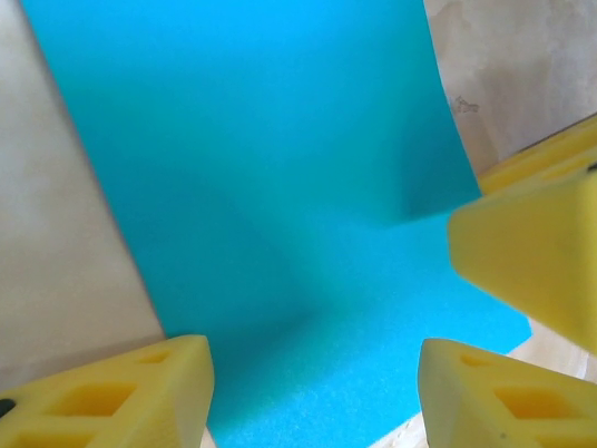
How do I reposition the tool tip sideways and up or down so it's aimed at the sheet @ column 273, row 127? Use a full sentence.
Along its own axes, the gripper should go toward the sheet @ column 273, row 127 by 0.4 in left and 1.7 in up.
